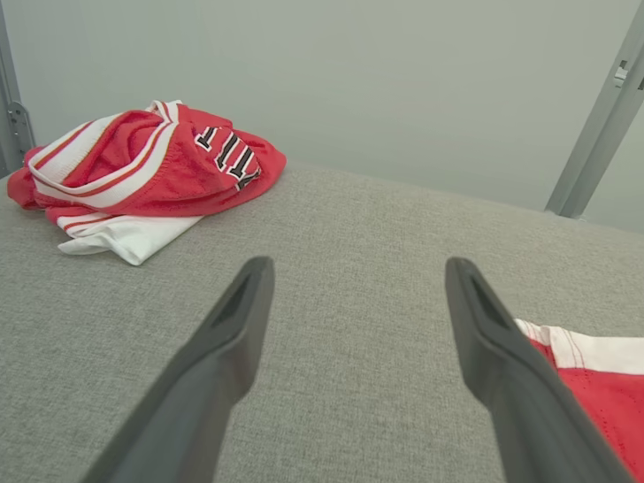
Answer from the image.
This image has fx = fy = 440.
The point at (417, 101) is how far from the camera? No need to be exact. Around 27 inches.
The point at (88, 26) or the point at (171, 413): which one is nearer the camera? That's the point at (171, 413).
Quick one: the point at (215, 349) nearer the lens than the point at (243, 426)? yes
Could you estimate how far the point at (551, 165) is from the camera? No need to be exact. Close to 28 inches.
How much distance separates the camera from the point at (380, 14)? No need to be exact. I'd estimate 25 inches.
